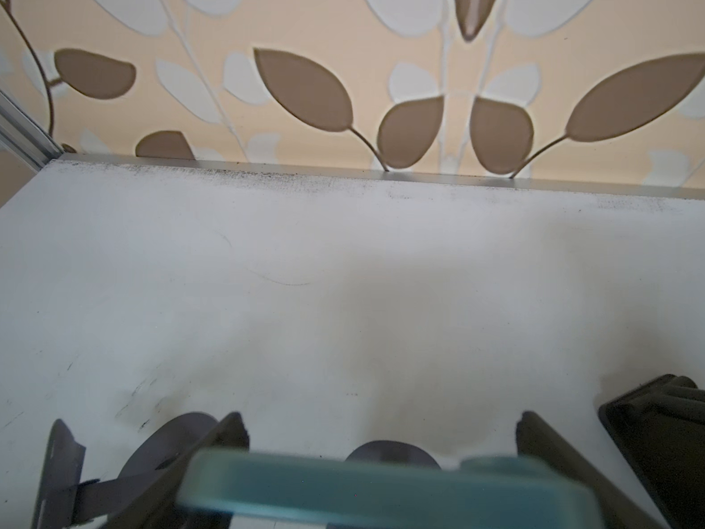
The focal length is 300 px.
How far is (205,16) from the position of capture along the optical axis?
0.980ft

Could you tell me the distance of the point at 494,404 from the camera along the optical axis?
223mm

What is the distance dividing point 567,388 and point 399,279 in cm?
16.0

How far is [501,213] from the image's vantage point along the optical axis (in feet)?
1.032

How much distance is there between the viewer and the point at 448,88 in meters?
0.297

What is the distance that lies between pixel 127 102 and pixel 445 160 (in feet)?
1.332

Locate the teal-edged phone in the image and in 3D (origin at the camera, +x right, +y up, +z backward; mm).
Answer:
(384, 489), at (5, -31, -45)

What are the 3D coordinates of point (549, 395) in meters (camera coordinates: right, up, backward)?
(0.153, -0.094, -0.220)

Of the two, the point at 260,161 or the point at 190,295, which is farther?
the point at 260,161

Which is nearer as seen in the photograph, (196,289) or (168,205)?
(196,289)

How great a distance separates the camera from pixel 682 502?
0.171 meters

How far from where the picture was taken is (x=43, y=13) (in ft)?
1.106

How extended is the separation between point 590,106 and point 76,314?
0.544 metres

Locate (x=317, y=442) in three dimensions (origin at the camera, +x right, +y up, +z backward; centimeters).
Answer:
(-2.4, -12.3, -22.9)

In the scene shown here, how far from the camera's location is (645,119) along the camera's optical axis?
0.274m

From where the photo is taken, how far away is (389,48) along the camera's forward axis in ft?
0.923

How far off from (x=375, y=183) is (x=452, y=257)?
129mm

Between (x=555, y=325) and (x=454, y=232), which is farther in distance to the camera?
(x=454, y=232)
